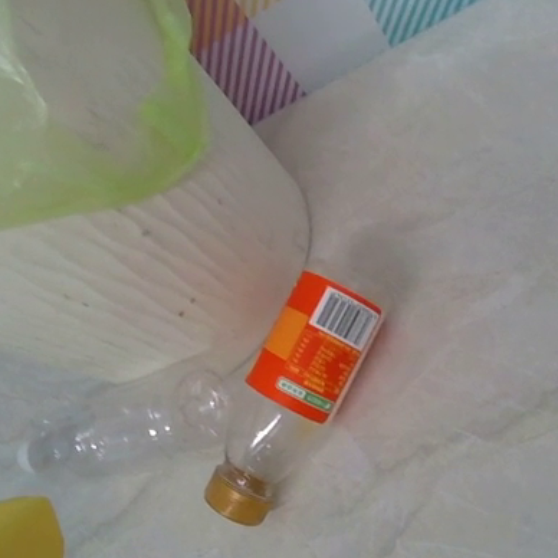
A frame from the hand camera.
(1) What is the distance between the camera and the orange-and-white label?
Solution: 315 millimeters
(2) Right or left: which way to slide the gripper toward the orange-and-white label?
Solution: Left
